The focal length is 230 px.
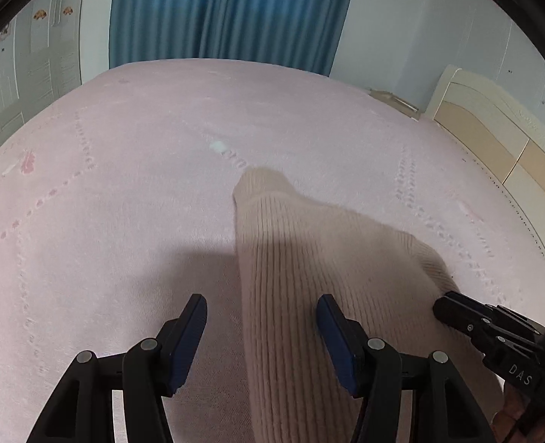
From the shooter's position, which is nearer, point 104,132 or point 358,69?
point 104,132

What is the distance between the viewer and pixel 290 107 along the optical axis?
572mm

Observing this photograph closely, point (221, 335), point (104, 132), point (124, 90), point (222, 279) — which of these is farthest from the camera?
point (124, 90)

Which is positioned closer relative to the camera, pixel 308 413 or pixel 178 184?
pixel 308 413

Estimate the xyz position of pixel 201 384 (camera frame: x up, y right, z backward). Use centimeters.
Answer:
(-11.6, -5.0, -13.1)

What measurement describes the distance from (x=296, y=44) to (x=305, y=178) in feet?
6.090

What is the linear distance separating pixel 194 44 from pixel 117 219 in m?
1.914

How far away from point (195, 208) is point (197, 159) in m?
0.104

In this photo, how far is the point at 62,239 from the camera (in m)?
0.181

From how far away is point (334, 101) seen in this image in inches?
29.99

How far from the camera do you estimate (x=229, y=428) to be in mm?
111

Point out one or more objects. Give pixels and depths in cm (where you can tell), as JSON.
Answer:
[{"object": "beige ribbed knit garment", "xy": [303, 272], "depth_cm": 16.8}, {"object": "pink bed sheet", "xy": [114, 185], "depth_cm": 25.2}, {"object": "blue curtain", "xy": [228, 19]}, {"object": "cream headboard", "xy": [492, 121]}]

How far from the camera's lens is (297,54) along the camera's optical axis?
5.204 feet

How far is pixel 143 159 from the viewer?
298mm

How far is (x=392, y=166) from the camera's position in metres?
0.464

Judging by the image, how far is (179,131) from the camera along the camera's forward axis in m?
0.372

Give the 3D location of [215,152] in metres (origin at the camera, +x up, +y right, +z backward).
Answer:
(0.107, -0.086, -0.340)

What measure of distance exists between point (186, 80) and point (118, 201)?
2.069 feet
